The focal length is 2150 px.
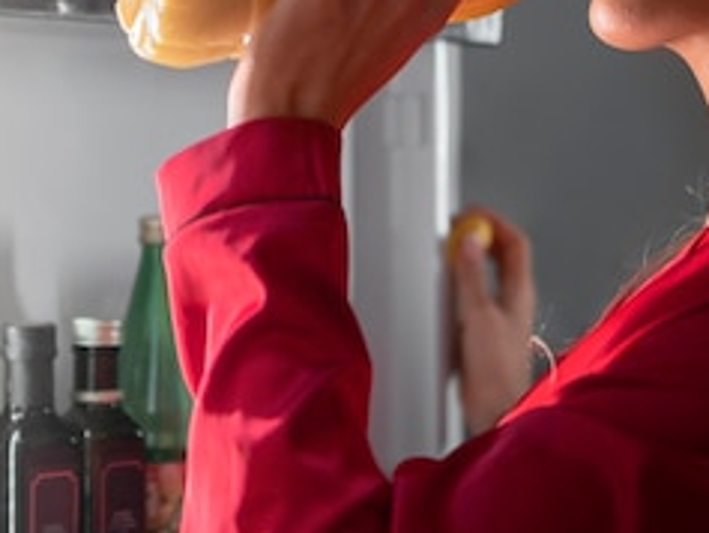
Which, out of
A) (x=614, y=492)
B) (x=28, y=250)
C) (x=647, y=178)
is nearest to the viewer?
(x=614, y=492)

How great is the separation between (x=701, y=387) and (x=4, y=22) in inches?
35.0

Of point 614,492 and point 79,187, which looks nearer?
point 614,492

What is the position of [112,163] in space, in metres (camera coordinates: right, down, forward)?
(-0.19, -0.08, 1.72)

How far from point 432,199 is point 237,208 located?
1033mm

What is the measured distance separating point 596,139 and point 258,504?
1796 mm

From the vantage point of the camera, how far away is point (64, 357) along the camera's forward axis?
1668 millimetres

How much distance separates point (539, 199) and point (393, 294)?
0.67 meters

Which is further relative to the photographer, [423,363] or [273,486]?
[423,363]

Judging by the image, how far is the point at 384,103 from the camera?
1.90 meters

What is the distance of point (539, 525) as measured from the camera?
81cm

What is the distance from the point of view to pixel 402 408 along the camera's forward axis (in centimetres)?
190

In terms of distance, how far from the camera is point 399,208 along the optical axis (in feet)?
6.29

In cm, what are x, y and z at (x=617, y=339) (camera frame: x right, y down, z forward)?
(12, 3, 96)

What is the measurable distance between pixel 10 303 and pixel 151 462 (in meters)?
0.16

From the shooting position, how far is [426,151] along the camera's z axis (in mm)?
1920

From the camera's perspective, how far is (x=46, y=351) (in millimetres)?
1517

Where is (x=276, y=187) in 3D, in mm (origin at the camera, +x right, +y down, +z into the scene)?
(-32, -33, 892)

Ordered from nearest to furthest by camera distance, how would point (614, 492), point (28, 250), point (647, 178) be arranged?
1. point (614, 492)
2. point (28, 250)
3. point (647, 178)

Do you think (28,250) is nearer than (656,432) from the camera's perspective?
No

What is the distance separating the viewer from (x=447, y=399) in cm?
198

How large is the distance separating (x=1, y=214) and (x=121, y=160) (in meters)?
0.13

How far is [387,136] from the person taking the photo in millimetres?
1915
